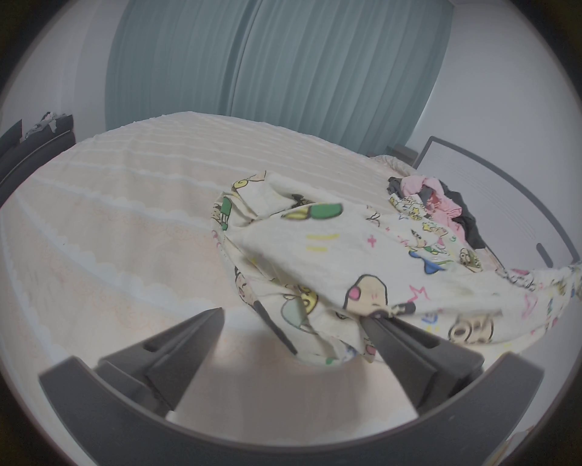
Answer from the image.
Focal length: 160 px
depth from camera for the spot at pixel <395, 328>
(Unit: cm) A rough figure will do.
Roughly 6 centimetres from the viewpoint.
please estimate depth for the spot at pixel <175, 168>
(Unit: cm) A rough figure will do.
Somewhere near 20 centimetres.
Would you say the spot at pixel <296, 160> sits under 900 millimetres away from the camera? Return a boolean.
true
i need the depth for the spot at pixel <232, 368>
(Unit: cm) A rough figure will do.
Close to 7 centimetres.
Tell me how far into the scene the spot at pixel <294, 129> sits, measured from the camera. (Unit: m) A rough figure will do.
1.22 metres or so.
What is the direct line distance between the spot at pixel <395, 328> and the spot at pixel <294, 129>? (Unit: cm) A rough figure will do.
Somewhere around 150 centimetres.
